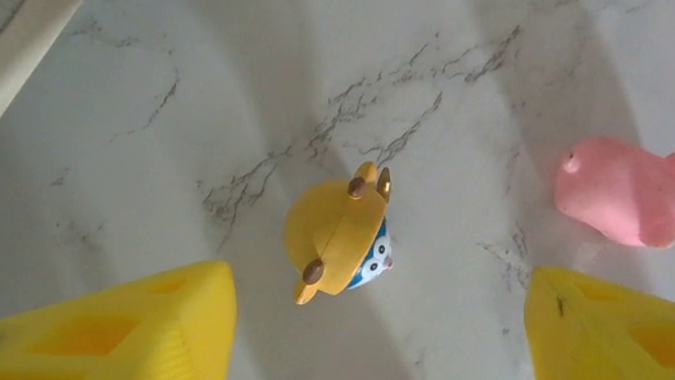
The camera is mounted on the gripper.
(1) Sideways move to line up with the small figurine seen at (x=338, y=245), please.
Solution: left: 1.1 centimeters
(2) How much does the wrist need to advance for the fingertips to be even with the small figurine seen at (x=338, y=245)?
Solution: roughly 2.4 centimeters
